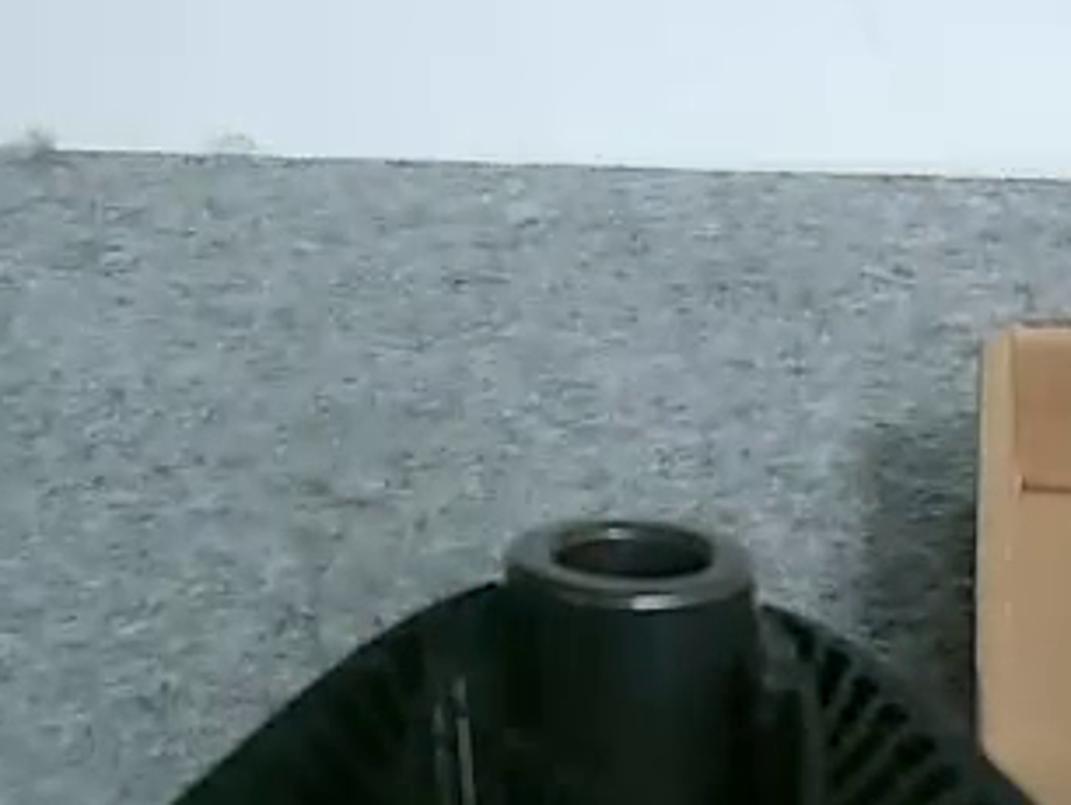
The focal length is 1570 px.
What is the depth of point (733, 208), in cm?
44.7
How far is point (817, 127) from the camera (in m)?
0.462
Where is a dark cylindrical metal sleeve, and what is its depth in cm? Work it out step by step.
Pixel: (631, 617)
Endpoints: (500, 782), (728, 785)
Apparent size = sqrt((728 - 500)**2 + (785 - 782)**2) = 228 px
True size ~ 1.7 cm
Distance from the camera = focal length * true size / apparent size = 1570 * 1.7 / 228 = 11.7 cm
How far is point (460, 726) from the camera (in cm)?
11.6
